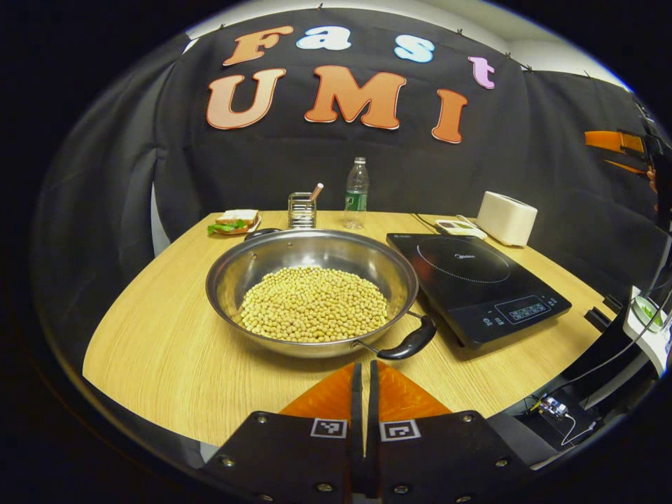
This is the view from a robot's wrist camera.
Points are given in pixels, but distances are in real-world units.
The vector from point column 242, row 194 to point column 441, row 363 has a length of 94.6cm.
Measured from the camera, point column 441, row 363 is 23.2cm away.
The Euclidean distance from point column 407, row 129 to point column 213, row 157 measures 81.0cm.
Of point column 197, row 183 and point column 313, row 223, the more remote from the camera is point column 197, row 183.
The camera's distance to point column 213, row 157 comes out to 75.4cm.
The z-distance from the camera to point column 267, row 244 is 37.9cm.
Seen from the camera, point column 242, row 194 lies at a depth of 87.3cm.
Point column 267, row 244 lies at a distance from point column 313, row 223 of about 26.5cm.
